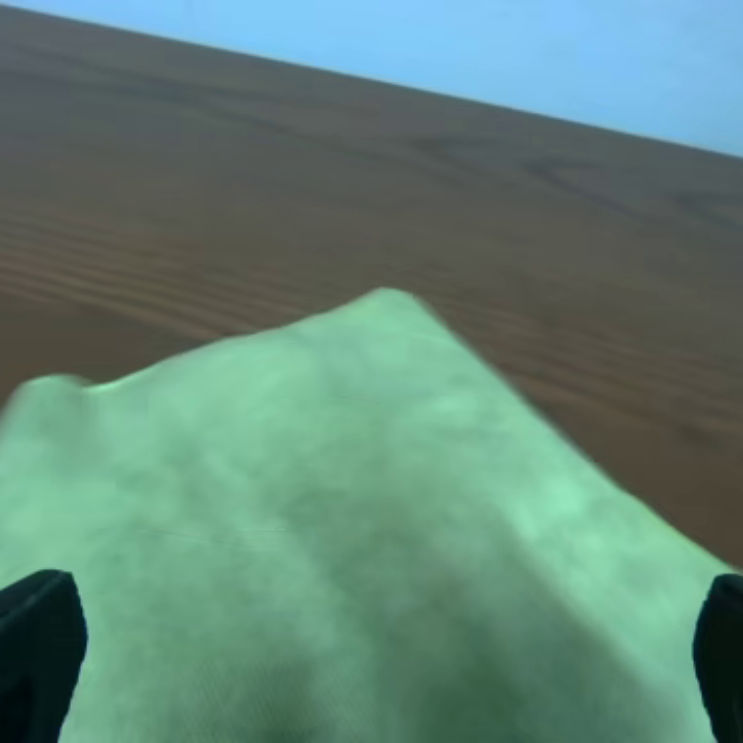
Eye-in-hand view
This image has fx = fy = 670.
> In which direction and by how much should the end effector translate sideways to align with the cloth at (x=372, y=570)?
Left: 4 mm
> How far to go forward till I'm level with the cloth?
116 mm
